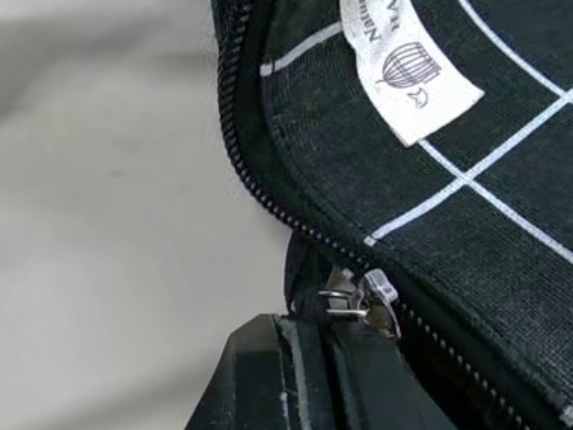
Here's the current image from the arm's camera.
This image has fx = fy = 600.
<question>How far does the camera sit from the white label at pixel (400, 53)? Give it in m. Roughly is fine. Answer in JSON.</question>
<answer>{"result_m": 0.13}</answer>
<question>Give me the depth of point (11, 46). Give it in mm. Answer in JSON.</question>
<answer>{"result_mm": 186}</answer>
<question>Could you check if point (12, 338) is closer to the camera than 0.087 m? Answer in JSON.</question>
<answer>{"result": false}</answer>
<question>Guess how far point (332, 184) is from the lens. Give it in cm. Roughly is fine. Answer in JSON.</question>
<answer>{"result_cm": 11}</answer>
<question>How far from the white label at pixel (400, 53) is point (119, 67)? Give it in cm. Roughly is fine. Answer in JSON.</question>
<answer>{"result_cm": 9}</answer>
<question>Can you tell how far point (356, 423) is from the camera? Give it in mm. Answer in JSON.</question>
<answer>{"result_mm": 63}</answer>
